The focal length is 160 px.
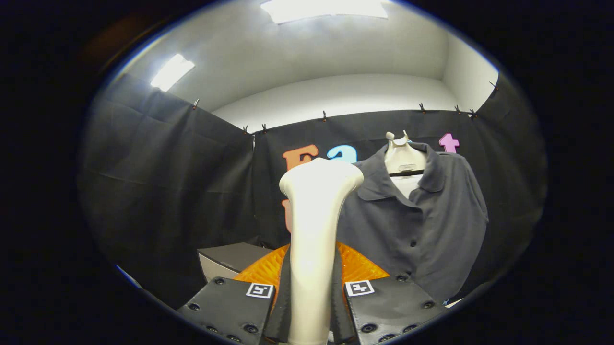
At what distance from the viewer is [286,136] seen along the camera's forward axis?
131.3cm

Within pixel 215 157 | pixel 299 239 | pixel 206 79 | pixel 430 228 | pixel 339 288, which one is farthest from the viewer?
pixel 206 79

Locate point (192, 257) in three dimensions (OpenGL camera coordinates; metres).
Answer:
(-0.737, -0.564, -0.651)

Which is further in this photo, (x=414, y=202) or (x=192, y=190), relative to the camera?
(x=192, y=190)

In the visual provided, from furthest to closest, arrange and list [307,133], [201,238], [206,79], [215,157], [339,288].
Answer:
[206,79], [307,133], [215,157], [201,238], [339,288]

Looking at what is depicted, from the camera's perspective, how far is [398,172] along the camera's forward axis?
34.7 cm

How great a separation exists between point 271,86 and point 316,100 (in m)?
0.942

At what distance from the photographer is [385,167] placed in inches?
13.69

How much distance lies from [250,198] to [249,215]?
0.170m

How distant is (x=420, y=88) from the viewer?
1265 millimetres

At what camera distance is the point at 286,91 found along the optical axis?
1.901 m

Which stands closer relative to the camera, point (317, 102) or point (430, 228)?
point (430, 228)

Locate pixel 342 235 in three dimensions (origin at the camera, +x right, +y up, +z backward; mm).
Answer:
(76, -150, -339)

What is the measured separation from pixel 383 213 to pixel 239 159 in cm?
123.8

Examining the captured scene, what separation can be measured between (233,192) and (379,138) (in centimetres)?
117.8

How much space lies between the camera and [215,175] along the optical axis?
3.261 feet

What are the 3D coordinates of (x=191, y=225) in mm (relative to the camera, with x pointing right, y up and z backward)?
(-735, -331, -725)

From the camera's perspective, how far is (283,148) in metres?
1.288

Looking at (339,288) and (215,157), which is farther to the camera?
(215,157)

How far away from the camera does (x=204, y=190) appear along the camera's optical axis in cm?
88.2

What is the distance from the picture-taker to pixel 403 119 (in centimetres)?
94.2

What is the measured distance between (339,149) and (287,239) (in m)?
0.857

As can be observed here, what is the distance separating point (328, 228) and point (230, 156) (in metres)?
1.265
